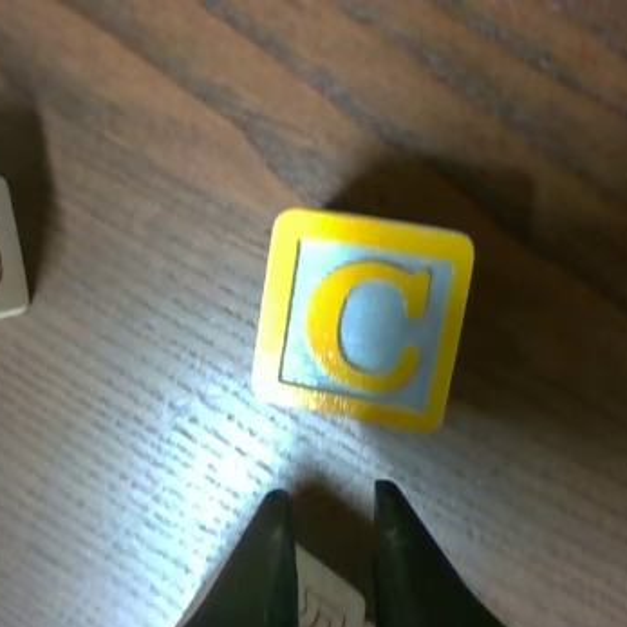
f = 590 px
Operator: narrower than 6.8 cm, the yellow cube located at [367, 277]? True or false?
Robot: True.
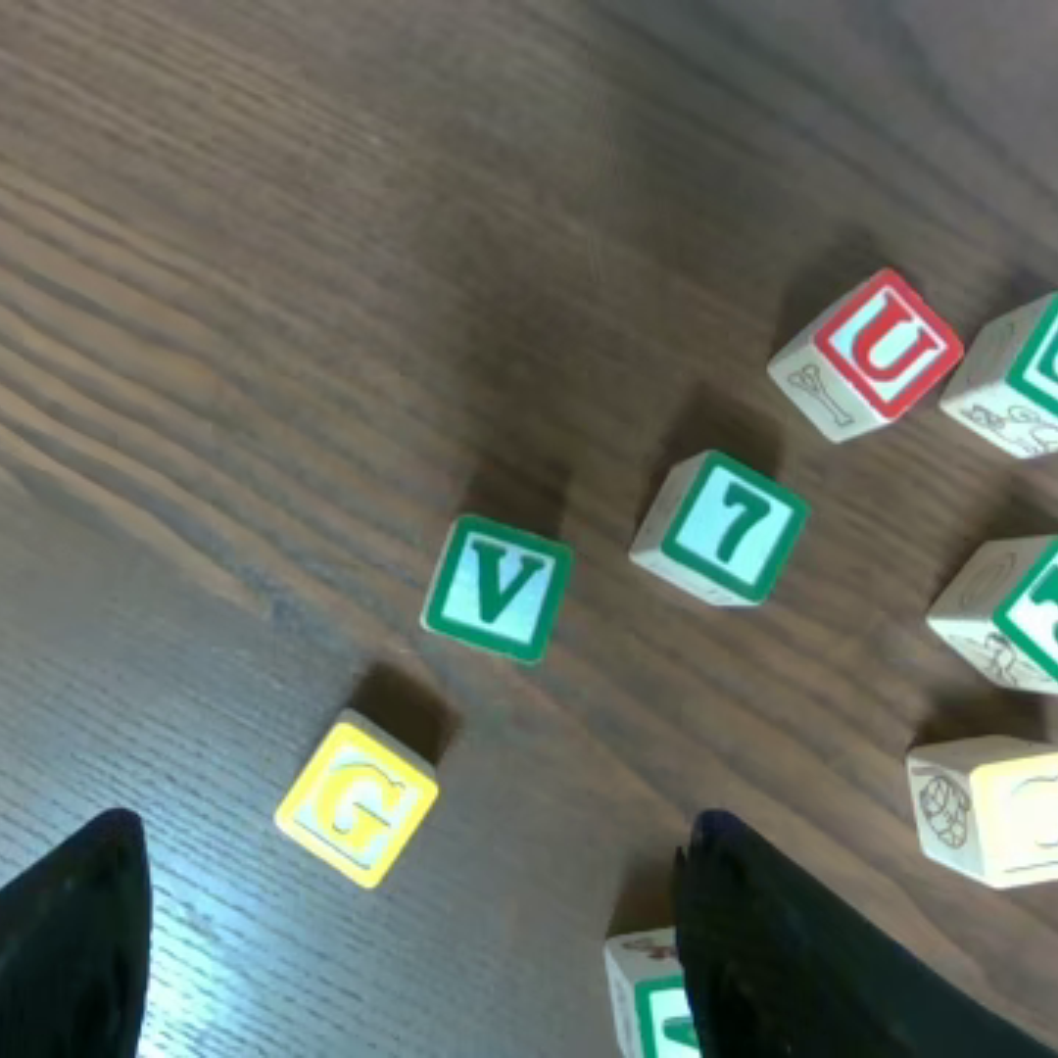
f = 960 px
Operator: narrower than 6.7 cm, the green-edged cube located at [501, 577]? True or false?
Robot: True.
